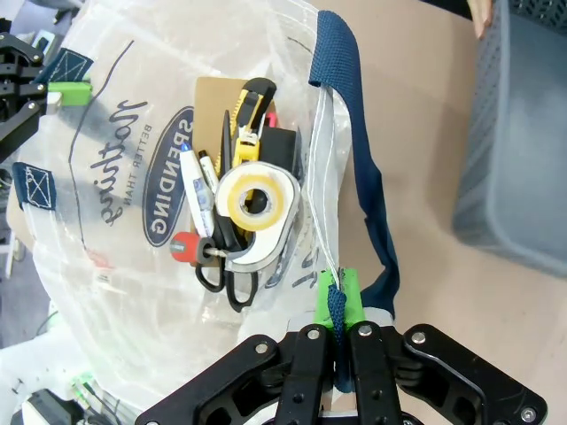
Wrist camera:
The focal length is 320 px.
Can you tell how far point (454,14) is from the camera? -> 31.2 centimetres
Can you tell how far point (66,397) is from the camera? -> 57.7 centimetres
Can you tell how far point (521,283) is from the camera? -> 28.2 centimetres
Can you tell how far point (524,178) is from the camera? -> 26.3 centimetres
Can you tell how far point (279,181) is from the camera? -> 20.8 centimetres
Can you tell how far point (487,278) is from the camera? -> 29.5 centimetres
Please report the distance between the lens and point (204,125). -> 24.2 centimetres
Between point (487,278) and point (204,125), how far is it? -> 32.0 centimetres
